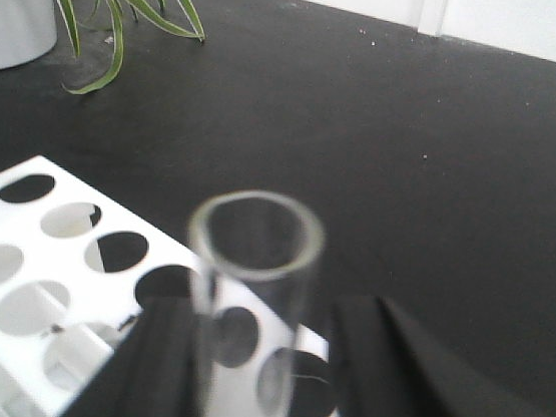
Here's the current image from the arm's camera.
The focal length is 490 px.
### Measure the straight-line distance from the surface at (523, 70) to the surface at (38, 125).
Approx. 53.4 centimeters

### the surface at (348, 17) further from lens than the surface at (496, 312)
Yes

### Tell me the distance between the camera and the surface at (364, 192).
Approx. 39.4 centimeters

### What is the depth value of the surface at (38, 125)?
Approx. 45.4 centimeters

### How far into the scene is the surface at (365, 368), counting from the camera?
Approx. 8.8 centimeters

